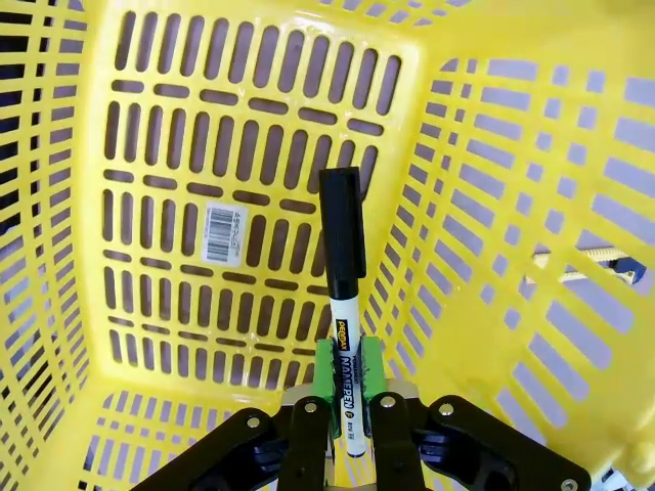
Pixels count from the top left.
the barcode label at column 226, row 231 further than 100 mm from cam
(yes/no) yes
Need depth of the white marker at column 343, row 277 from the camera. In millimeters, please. 135
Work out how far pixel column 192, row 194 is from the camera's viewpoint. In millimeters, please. 206
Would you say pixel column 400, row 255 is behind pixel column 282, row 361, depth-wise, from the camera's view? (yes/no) no
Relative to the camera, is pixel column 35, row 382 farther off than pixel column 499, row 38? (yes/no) yes
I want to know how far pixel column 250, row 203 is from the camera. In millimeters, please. 210
